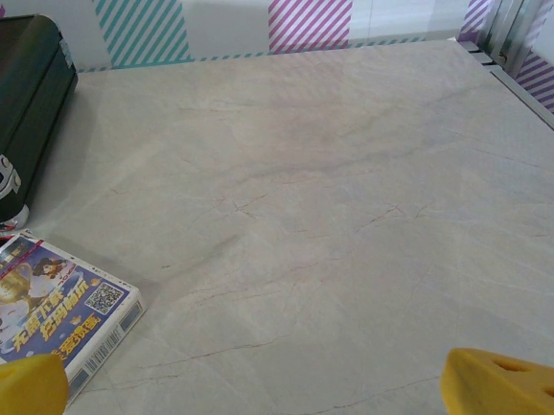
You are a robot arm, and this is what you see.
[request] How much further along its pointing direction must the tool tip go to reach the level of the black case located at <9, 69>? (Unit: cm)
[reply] About 20.0 centimetres.
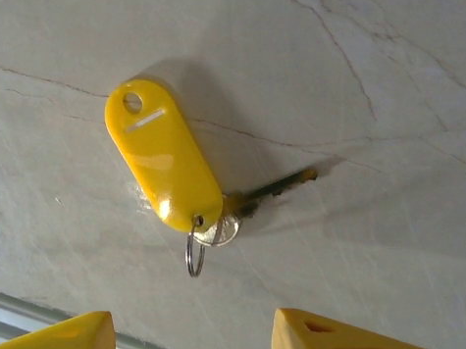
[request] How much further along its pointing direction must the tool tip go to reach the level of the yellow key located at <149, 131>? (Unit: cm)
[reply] About 3.7 centimetres.
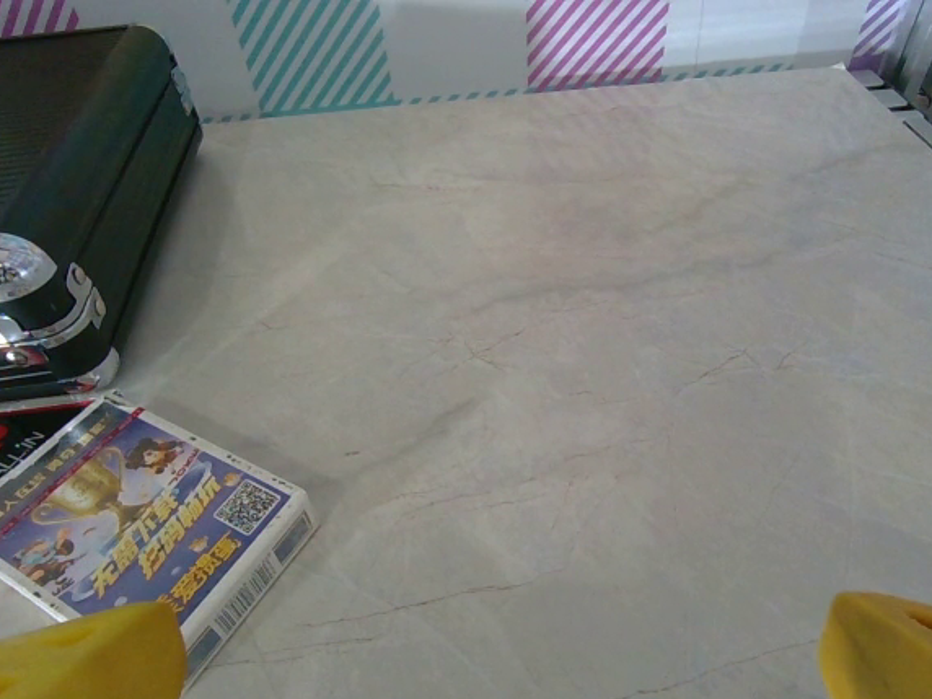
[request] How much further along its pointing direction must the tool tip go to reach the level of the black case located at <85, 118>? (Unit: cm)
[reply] About 20.0 centimetres.
